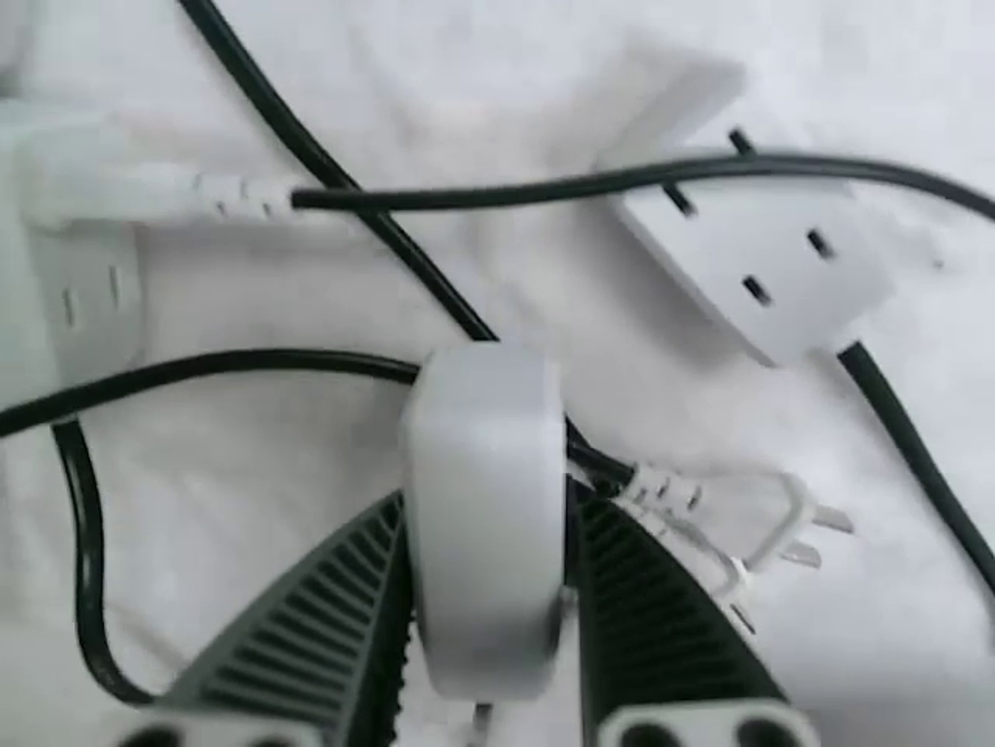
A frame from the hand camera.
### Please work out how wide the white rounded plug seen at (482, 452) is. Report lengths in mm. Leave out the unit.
23

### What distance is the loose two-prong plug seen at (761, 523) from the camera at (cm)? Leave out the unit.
16.1

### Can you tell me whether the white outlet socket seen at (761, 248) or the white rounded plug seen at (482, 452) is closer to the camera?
white rounded plug

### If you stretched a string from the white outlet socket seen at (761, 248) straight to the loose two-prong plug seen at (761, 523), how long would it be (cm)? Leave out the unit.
7.1

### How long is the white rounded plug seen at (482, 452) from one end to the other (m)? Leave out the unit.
0.059

